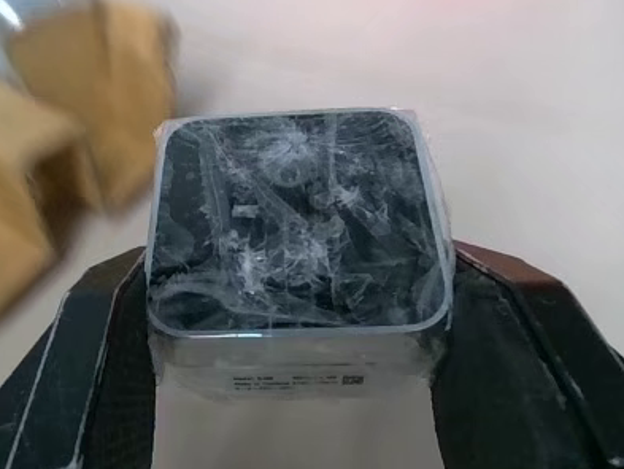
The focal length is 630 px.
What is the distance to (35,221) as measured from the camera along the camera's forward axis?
0.428 ft

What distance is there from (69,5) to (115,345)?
0.352 ft

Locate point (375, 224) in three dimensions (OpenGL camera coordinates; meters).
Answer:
(0.009, 0.001, -0.090)

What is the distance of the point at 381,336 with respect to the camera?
81mm

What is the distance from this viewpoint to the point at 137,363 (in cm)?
7.6

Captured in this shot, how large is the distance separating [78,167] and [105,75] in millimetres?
29

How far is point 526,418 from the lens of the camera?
0.215 feet

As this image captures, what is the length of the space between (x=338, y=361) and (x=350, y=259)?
0.045 ft

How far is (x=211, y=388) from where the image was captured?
0.089 meters

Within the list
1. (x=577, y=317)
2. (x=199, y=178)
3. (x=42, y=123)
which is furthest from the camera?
(x=42, y=123)

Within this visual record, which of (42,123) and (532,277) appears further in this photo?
(42,123)

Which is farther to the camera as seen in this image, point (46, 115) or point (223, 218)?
point (46, 115)

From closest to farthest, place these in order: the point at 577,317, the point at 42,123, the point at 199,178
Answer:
the point at 577,317
the point at 199,178
the point at 42,123

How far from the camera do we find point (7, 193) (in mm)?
129

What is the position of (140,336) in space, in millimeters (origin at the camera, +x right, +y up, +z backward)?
(-22, -13, -78)

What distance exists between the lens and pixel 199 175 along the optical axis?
0.094 m

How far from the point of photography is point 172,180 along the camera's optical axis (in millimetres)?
94

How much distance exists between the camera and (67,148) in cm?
13.2

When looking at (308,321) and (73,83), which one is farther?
(73,83)

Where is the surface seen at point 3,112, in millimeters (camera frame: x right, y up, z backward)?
(-69, 28, -134)

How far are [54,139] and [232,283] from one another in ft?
0.228

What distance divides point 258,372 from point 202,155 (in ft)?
0.113
